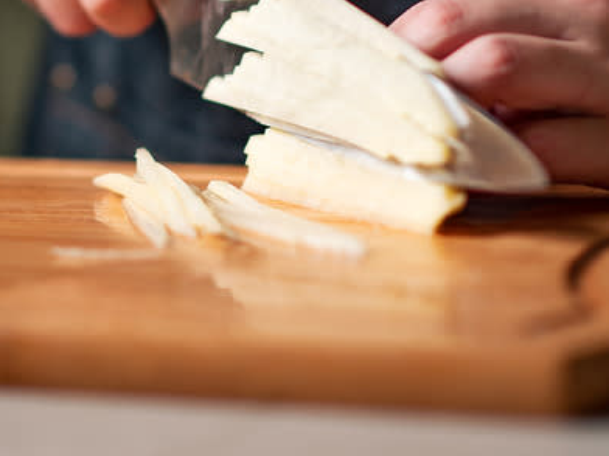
Where along the depth axis is the sliced potato @ (345, 183), counting from the camera (centimetres)?
About 52.8 cm.

What's the range from the camera to the point at (337, 157) (centimetres)?
About 53.4 cm.

As seen in the photo, which lies farther from the camera: the point at (589, 103) or the knife @ (213, 58)?
The knife @ (213, 58).

